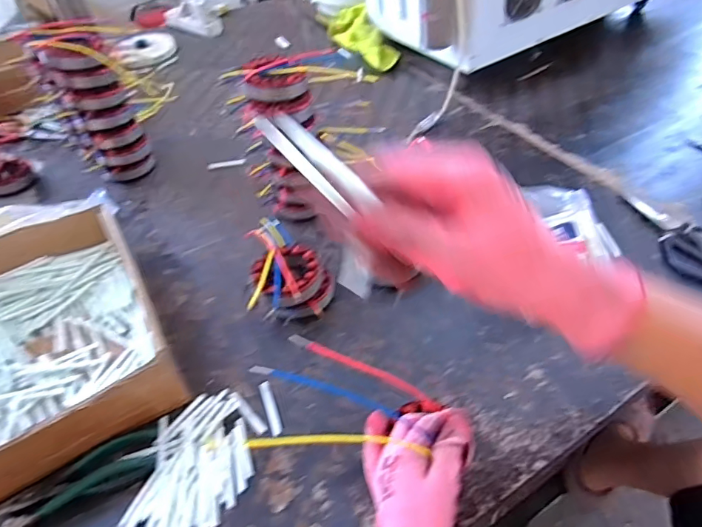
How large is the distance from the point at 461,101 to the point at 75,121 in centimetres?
70.1

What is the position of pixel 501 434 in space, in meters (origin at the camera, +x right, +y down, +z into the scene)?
(0.156, 0.176, 0.472)

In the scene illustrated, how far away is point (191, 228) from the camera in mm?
762

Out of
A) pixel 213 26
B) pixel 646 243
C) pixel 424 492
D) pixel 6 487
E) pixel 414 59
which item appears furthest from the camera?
pixel 213 26

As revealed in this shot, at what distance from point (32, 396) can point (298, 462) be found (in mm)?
311

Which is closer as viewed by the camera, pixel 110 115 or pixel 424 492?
pixel 424 492

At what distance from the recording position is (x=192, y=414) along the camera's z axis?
0.520 m

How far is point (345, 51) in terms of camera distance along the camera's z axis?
113.3 cm

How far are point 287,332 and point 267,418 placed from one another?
0.369 feet

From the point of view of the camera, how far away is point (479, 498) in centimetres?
43.3

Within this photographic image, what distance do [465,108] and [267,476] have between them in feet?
2.513

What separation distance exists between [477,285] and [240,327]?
435mm

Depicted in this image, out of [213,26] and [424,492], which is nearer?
[424,492]

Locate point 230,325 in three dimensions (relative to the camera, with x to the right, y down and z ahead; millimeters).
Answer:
(-152, 79, 607)

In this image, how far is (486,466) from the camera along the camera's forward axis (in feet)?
1.487

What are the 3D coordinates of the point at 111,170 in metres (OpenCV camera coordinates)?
(-0.415, -0.162, 0.843)

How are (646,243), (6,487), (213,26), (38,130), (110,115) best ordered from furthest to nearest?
(213,26)
(38,130)
(110,115)
(646,243)
(6,487)

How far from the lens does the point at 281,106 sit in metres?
0.616

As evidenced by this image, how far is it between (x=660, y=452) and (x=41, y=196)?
3.493ft

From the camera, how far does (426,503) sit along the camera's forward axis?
14.10 inches

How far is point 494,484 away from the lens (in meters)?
0.439

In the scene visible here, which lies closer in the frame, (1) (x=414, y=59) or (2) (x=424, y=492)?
(2) (x=424, y=492)

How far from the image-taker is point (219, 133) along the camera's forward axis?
95.5 cm
